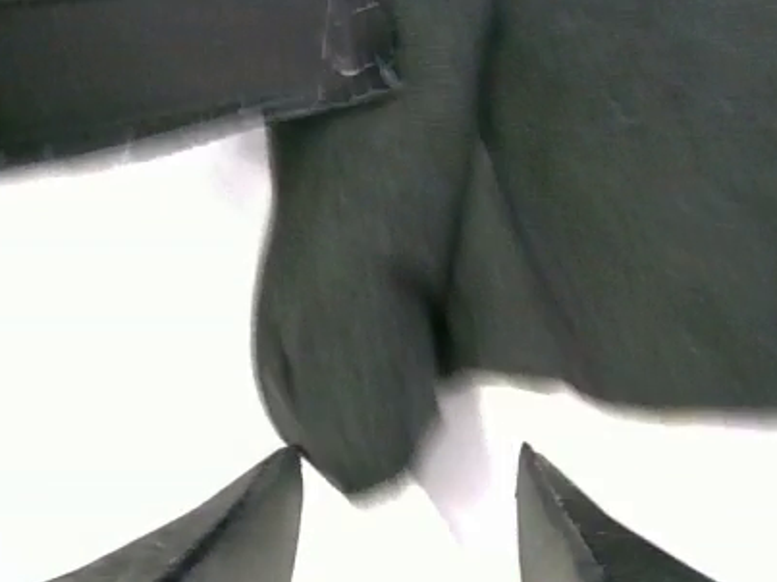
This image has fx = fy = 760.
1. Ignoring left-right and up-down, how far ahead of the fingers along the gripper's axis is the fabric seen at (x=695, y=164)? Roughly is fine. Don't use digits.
thirty-four millimetres
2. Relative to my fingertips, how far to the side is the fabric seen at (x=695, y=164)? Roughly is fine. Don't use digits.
fifty-two millimetres to the right
